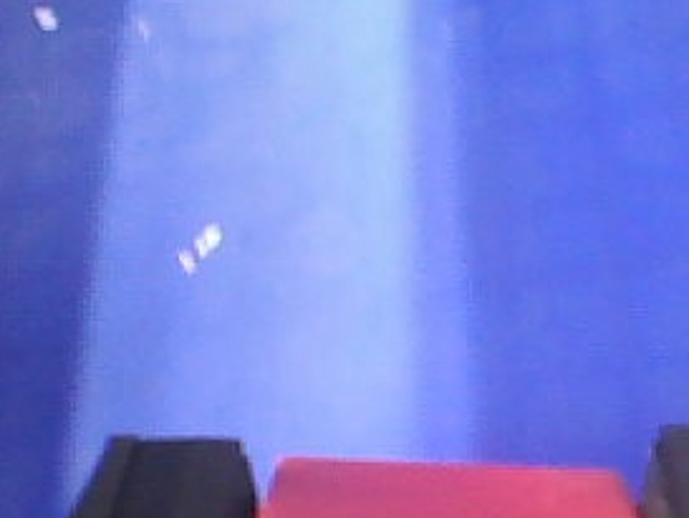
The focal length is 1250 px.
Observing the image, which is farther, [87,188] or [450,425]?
[87,188]

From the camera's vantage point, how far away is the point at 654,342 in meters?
0.39

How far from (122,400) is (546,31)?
0.20 metres

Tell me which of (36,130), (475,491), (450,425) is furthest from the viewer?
(36,130)

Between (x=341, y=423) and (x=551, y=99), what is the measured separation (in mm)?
138

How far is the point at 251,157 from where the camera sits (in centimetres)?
46.4

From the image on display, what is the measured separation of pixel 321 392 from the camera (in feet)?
1.34

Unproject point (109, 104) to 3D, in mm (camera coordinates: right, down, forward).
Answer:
(-91, -61, 495)

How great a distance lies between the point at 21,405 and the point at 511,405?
0.551 ft

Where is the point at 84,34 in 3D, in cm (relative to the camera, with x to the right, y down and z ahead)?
(-10.6, -9.3, 51.7)

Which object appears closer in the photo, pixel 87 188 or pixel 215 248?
pixel 215 248

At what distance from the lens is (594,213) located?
1.356 ft

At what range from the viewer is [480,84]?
1.484ft

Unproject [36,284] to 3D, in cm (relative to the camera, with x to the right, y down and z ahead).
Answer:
(-11.0, 0.8, 46.2)

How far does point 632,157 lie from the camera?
1.375 feet

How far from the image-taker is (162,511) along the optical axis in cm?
9.9

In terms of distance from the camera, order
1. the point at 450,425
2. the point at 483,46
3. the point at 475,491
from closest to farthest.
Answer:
the point at 475,491 → the point at 450,425 → the point at 483,46

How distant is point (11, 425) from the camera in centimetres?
43.6

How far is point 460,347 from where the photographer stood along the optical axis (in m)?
0.40

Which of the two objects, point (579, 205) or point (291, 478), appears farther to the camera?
point (579, 205)

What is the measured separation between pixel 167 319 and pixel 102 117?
0.10m

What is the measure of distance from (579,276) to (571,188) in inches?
1.36

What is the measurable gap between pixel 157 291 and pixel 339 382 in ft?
0.26
